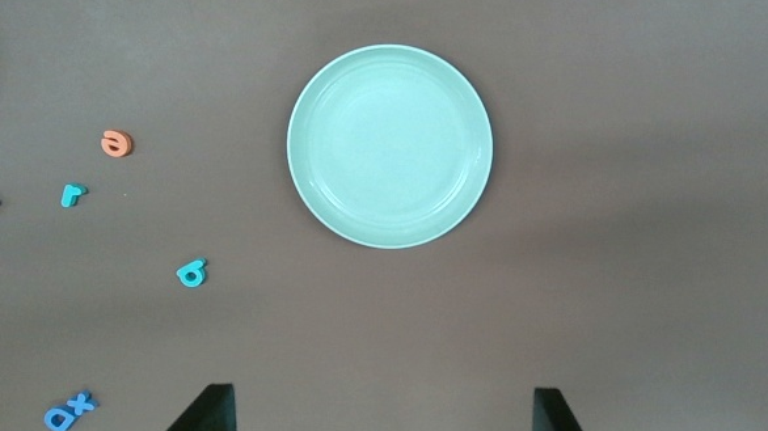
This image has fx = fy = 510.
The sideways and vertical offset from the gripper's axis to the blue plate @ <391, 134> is 1.7 cm to the left and 9.9 cm up.
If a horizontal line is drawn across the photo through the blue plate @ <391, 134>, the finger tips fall below it.
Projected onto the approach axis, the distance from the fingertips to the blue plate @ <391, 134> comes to 35.7 cm.
